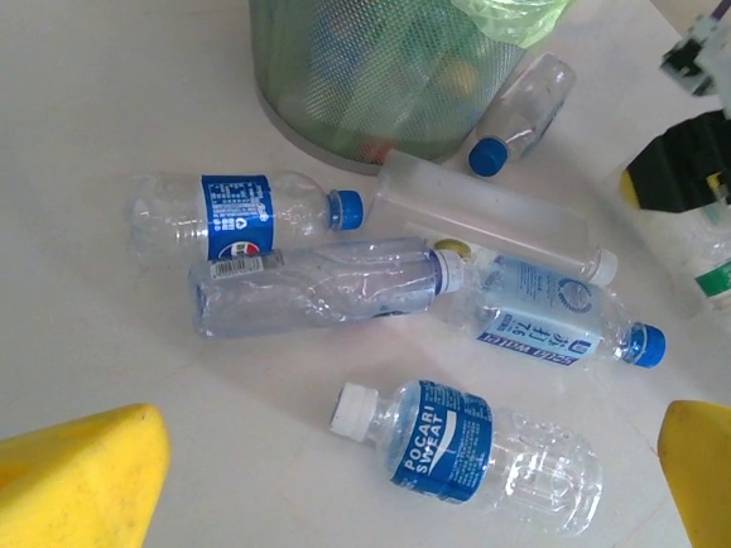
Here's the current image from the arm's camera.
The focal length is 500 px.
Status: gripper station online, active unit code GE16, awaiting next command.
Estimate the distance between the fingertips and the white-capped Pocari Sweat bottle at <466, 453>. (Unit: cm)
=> 20.3
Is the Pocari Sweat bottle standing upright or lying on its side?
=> It is lying on its side.
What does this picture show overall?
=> Several clear plastic bottles are scattered on a pale surface beside a mesh bin with a green liner, with yellow gripper tips at the lower edges.
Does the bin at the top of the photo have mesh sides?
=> Yes, the bin has mesh sides.
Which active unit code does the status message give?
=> The active unit code is GE16.
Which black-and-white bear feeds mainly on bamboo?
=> The giant panda
